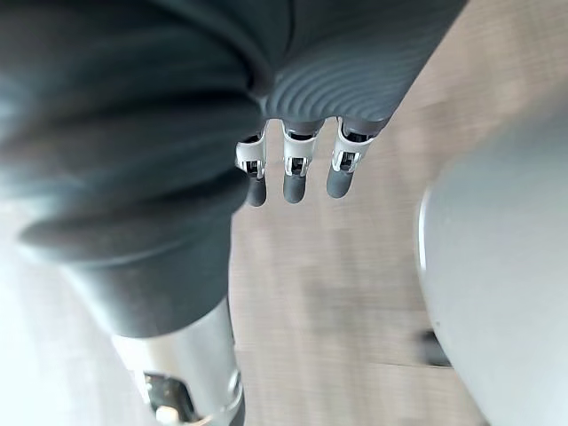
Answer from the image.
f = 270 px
[request] Estimate how far from the lens the spot at column 272, row 249 is. In inches, please.
[reply] About 26.5in.
[request] For this image, determine the depth of the spot at column 404, row 153. In inches, please.
[reply] About 21.4in.
[request] Where along the depth axis is the spot at column 410, row 98, counting from the camera? In inches, please.
[reply] About 21.1in.
[request] What's the camera depth reading for the spot at column 400, row 274? In inches, please.
[reply] About 21.9in.
[request] From the camera's point of view, how much farther is the spot at column 374, row 275 than the spot at column 157, row 358? In inches, please.
[reply] About 20.3in.
[request] Distance of the spot at column 272, row 249 relative to the spot at column 374, row 275? In inches, please.
[reply] About 9.7in.
